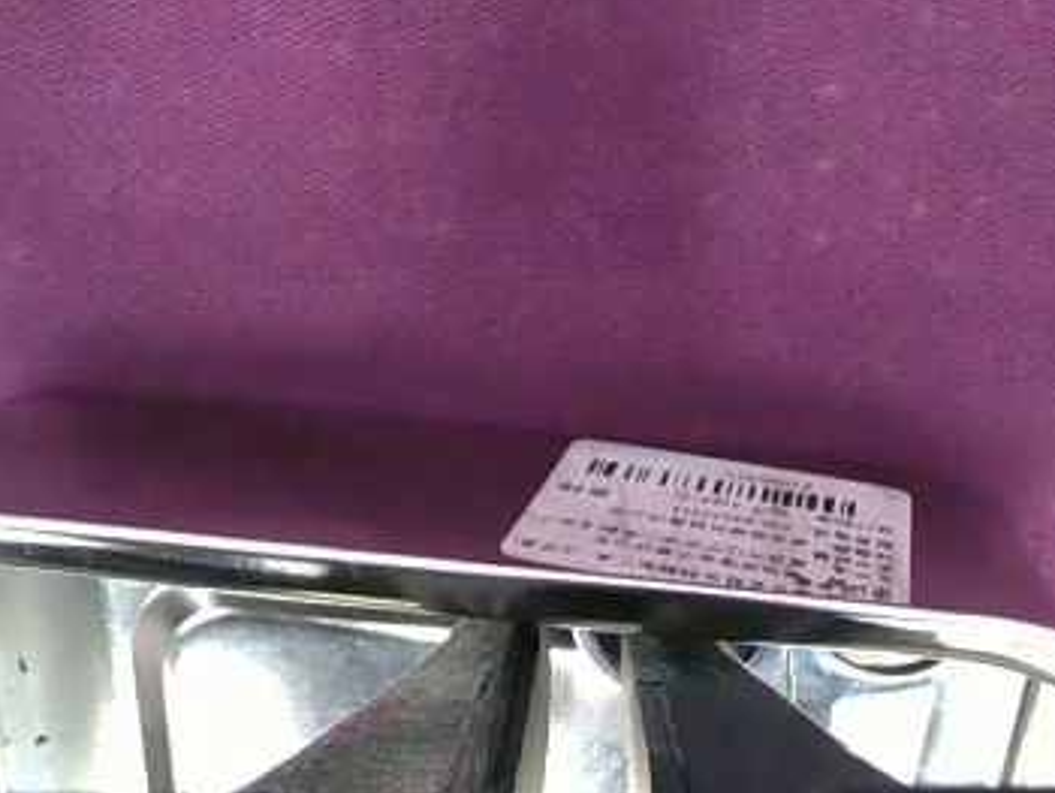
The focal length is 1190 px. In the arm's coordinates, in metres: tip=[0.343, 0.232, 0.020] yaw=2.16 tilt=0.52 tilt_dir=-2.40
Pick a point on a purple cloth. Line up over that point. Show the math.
Purple cloth: pixel (1035, 94)
Where the gripper would land: (588, 580)
Error right in the image ≈ 0.046 m
Error up in the image ≈ 0.060 m
Image right, in the arm's axes = (cos(yaw), sin(yaw)) = (cos(2.16), sin(2.16)) = (-0.556, 0.831)
Image up, in the arm's axes = (-sin(yaw), cos(yaw)) = (-0.831, -0.556)
Move = error right × image right + error up × image up = 0.046 × (-0.556, 0.831) + 0.060 × (-0.831, -0.556) = (-0.075, 0.005) m
New position = tip + move = (0.343, 0.232) + (-0.075, 0.005) = (0.268, 0.237) m
Distance to move = √((-0.075)² + 0.005²) = 0.075 m
Already lined up (within 0.02 m)? 0.075 ≥ 0.02, so no
